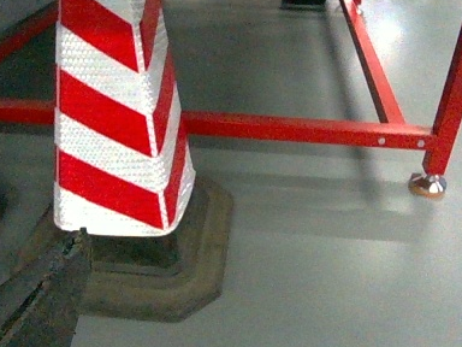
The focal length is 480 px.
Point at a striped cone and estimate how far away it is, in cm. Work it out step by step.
Position in the image: (123, 163)
Edges: (57, 98), (178, 98)
Span in pixels = 178 − 57 = 121 px
Real span ≈ 19.7 cm
Distance = focal length × real span / span in pixels = 480 × 19.7 / 121 = 78.1 cm
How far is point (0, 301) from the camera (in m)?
0.07
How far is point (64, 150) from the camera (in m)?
0.72
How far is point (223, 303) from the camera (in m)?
0.79
